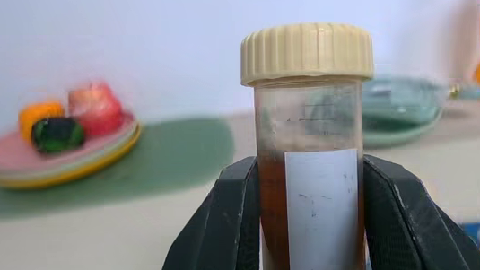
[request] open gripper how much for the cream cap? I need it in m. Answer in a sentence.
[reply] The width of the cream cap is 0.011 m.
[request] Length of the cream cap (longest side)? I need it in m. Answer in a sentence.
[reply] Along its longest axis, the cream cap measures 0.032 m.
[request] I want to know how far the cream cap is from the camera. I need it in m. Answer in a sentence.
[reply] The camera is separated from the cream cap by 0.079 m.
